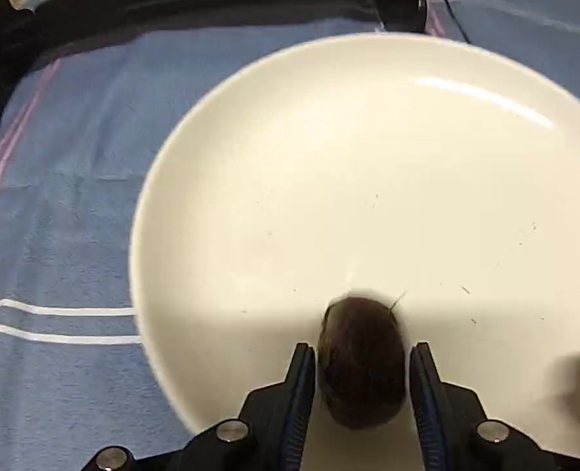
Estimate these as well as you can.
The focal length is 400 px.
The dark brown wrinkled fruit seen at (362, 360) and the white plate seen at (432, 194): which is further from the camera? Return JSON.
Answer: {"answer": "white plate"}
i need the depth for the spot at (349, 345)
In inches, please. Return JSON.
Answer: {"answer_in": 4.2}
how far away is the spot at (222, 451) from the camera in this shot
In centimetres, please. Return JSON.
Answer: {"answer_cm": 7.2}
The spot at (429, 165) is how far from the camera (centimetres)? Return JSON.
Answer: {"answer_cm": 19.6}
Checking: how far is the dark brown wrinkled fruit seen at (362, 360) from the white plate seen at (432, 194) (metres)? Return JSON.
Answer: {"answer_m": 0.111}
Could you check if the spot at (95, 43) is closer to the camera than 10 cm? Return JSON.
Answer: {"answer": false}
